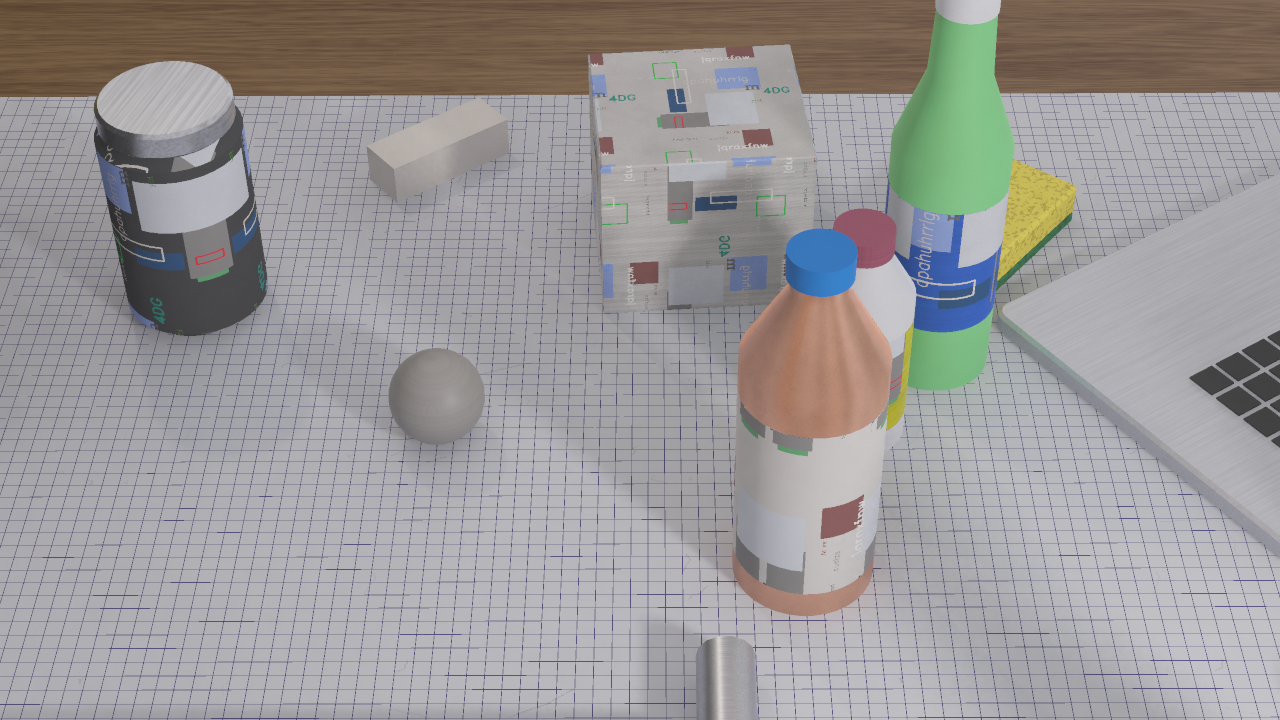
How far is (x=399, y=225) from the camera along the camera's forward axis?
4.039ft

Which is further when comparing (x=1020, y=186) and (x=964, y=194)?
(x=1020, y=186)

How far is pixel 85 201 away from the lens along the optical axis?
125.0 cm

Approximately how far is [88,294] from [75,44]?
71.73 inches

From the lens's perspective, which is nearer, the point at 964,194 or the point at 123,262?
the point at 964,194

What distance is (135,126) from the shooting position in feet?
3.53

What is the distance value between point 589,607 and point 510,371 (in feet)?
0.57

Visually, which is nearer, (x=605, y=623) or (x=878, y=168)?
(x=605, y=623)

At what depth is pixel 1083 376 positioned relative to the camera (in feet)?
3.65

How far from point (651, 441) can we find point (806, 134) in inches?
7.16

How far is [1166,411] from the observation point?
109.1 centimetres

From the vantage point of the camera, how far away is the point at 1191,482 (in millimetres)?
1064

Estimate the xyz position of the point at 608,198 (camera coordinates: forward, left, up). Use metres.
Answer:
(1.119, 0.016, 0.084)

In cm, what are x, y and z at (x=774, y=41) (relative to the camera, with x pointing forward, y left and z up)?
(290.0, -18.1, 42.9)

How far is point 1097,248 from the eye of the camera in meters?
1.21

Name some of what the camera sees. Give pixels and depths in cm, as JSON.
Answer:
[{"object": "ball", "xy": [436, 396], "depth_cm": 106.1}]

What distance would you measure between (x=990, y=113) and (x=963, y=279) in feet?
0.30

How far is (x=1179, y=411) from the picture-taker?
1.09 meters
